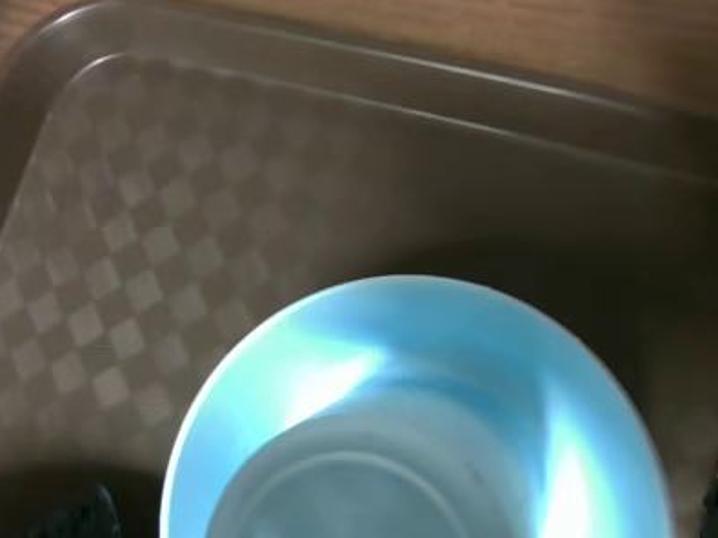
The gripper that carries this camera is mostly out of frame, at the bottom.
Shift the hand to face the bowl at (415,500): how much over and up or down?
Right: 3 millimeters and up: 1 millimeter
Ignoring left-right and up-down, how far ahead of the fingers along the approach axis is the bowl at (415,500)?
7 millimeters
